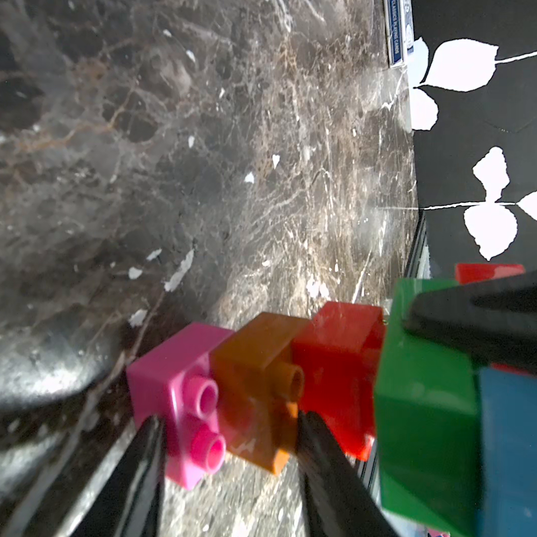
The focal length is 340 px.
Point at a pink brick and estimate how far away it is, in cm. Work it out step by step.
Position in the image: (173, 388)
Opposite edges: (131, 402), (216, 408)
Apparent size = sqrt((216 - 131)^2 + (408 - 402)^2) = 85 px
True size ≈ 2.5 cm
Depth = focal length * true size / apparent size = 340 * 2.5 / 85 = 10.0 cm
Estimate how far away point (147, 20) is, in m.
0.109
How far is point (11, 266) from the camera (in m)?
0.077
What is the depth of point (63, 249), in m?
0.087
